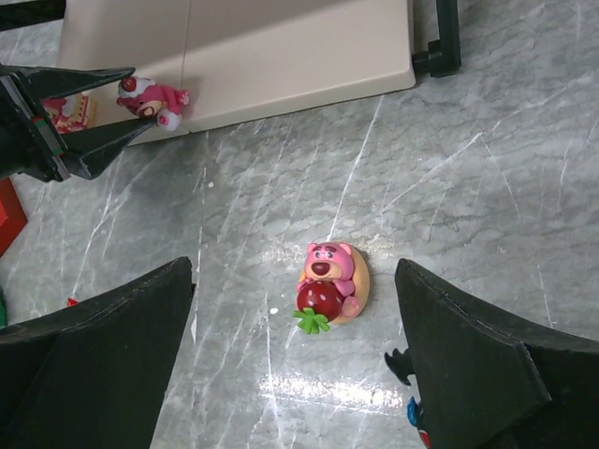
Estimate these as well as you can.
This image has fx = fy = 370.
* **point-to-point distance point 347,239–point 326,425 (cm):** 14.2
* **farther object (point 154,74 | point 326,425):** point 154,74
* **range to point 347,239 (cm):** 29.8
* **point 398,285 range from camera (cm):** 14.7
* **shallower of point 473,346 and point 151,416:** point 473,346
